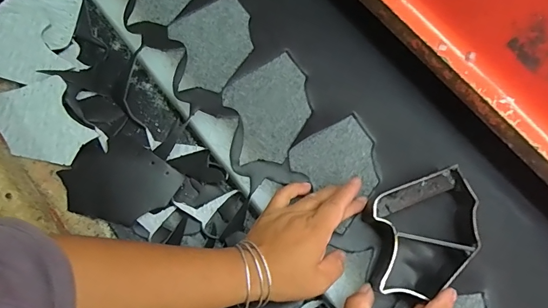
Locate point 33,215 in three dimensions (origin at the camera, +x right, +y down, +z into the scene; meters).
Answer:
(-0.247, 0.063, 0.356)

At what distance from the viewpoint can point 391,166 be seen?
1.483 ft

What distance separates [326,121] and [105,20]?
1.063ft

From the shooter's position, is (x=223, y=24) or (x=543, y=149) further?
(x=223, y=24)

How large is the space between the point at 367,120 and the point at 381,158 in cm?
4.8

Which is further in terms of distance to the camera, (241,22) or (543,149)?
(241,22)

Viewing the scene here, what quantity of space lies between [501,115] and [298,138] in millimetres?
202

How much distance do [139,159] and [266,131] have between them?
0.495 feet

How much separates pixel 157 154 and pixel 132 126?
0.207ft

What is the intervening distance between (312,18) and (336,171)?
0.196m

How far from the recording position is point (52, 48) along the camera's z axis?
1.476 feet

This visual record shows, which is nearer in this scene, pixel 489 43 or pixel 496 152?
pixel 489 43

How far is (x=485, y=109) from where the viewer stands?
42.1 cm

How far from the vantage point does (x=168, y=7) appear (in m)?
0.476

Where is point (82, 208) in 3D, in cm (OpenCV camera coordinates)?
(-21.4, 6.1, 39.5)

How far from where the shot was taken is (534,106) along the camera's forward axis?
402mm

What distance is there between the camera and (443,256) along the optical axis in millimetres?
428

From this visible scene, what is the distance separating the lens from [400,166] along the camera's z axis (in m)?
0.454

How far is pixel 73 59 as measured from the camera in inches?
18.16

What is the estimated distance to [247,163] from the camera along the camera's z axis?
430 mm

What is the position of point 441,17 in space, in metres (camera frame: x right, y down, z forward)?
(0.169, -0.139, 0.417)
